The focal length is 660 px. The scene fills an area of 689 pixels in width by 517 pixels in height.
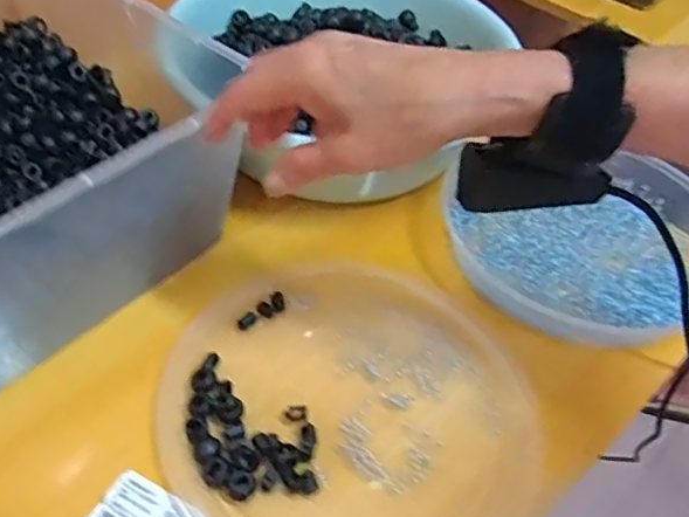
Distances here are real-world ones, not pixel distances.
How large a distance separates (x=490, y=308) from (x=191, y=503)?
261mm

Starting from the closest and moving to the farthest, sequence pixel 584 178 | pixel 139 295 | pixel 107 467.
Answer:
pixel 584 178
pixel 107 467
pixel 139 295

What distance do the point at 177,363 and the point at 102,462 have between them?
8.0cm

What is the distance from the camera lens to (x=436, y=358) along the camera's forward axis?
464mm

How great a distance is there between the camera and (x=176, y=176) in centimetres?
47.5

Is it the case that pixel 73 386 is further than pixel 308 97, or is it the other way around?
pixel 73 386

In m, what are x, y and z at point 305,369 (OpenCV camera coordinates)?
(-0.027, 0.076, 0.451)

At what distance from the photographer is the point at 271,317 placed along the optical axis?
473 mm

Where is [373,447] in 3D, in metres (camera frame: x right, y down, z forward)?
(0.018, 0.118, 0.411)

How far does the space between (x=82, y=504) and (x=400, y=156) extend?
0.891ft

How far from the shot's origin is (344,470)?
1.311 ft

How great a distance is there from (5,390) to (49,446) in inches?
2.04

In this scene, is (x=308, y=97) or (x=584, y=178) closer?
(x=308, y=97)

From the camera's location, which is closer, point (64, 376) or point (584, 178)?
point (584, 178)

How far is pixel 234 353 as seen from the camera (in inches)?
17.66

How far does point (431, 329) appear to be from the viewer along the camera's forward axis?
0.478 m

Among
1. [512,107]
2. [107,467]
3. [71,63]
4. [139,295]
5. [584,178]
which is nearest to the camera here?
[512,107]

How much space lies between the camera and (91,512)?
0.369 metres

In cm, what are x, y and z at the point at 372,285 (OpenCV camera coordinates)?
(2.0, 2.1, 50.1)

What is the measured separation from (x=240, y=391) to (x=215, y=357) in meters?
0.030

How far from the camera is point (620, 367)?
492 mm

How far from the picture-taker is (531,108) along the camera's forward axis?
11.39 inches

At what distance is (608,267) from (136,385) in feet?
1.224
